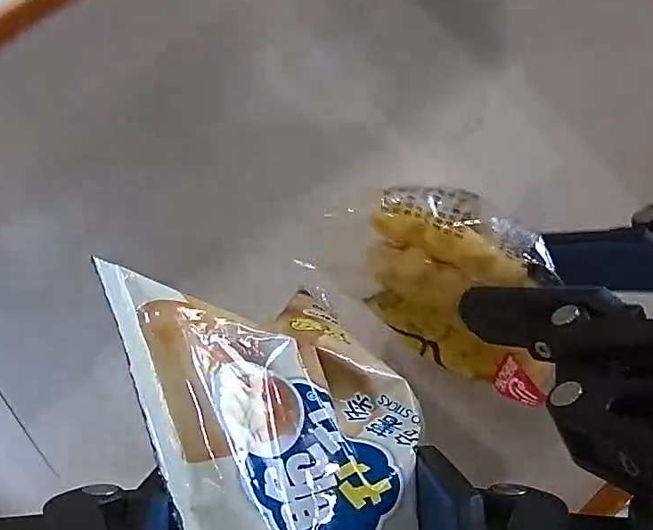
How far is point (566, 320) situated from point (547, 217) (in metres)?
0.16

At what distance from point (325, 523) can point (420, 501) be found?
0.063 ft

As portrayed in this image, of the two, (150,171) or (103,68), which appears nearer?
(103,68)

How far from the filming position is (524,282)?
182 millimetres

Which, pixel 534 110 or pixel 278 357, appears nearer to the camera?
pixel 278 357

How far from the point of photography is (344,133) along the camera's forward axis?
29.3 cm

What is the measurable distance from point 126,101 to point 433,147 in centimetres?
13.6

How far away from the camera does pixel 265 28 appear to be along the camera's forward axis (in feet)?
0.90

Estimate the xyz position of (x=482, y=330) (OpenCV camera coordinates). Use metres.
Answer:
(0.042, 0.017, 0.175)

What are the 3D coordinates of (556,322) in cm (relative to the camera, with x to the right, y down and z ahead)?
(5.4, 1.3, 14.9)

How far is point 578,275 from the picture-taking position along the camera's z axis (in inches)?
7.25

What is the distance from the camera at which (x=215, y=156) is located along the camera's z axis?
0.28 m

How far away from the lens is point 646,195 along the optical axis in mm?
302

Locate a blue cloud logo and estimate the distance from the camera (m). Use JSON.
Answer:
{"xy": [310, 449], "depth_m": 0.127}

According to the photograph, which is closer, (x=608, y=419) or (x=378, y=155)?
(x=608, y=419)

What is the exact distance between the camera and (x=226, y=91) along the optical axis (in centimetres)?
28.9

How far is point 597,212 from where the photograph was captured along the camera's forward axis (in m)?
0.30

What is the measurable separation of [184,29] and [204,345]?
149 mm
